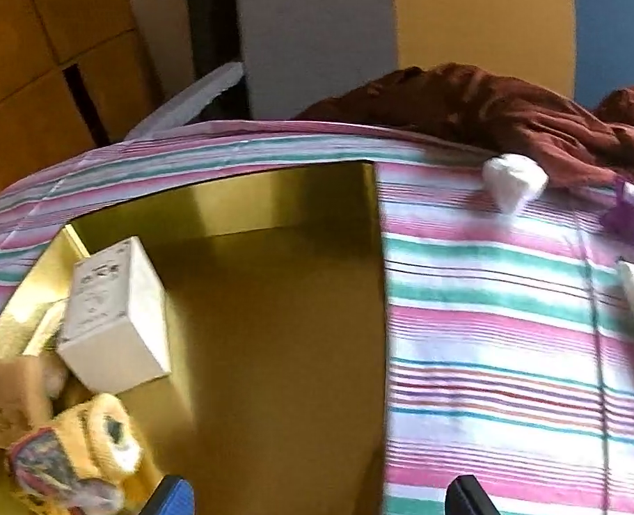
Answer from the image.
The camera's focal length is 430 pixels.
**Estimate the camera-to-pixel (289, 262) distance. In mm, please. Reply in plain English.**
306 millimetres or so.

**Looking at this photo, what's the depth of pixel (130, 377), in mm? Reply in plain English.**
Approximately 234 millimetres.

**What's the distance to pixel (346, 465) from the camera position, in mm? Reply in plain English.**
I'd say 184 millimetres.

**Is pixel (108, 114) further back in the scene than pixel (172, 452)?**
yes

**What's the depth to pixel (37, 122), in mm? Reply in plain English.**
It's roughly 938 millimetres from the lens.

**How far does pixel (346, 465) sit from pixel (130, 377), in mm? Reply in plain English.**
Around 140 millimetres, point to point.

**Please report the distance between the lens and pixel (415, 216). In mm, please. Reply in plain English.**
Approximately 327 millimetres.

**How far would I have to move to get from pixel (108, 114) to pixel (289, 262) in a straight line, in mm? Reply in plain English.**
They're about 1144 millimetres apart.

